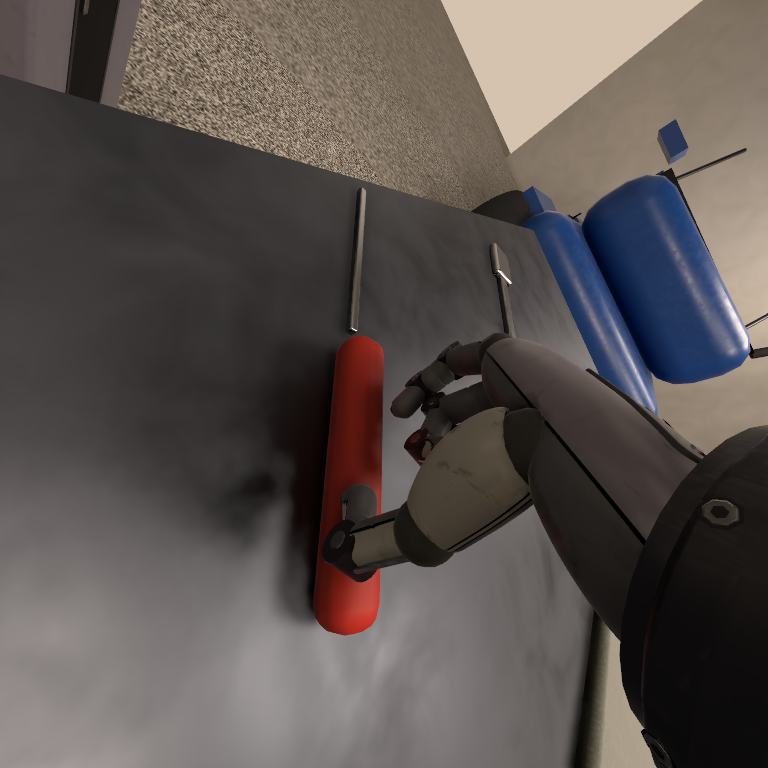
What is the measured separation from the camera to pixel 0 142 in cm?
10.9

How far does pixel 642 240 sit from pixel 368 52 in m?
2.530

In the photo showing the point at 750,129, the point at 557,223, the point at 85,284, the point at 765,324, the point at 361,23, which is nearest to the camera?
the point at 85,284

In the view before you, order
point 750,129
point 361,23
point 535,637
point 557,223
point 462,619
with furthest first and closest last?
point 750,129 → point 361,23 → point 557,223 → point 535,637 → point 462,619

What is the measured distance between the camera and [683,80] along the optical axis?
4.123m

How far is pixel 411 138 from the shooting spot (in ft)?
9.065

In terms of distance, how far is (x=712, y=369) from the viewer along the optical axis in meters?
2.158

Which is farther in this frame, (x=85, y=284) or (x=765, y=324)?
(x=765, y=324)

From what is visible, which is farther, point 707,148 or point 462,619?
point 707,148

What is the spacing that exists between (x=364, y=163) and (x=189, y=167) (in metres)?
2.277

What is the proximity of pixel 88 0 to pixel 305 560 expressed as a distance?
67.8 centimetres

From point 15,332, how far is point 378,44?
13.324ft

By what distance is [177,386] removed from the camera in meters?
0.123

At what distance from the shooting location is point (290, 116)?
167.9 cm

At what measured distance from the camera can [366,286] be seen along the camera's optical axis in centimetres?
22.5

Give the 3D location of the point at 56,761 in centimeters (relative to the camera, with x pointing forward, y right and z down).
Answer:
(7.9, -7.6, 8.8)

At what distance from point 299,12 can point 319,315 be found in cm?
299.6

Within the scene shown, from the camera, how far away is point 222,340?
0.141m

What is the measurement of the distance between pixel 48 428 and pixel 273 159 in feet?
0.593

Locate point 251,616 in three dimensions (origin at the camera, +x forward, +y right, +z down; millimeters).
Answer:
(116, -46, 80)

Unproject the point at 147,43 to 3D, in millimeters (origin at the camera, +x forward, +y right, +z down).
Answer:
(1209, -844, -1216)

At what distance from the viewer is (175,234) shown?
14.1 centimetres
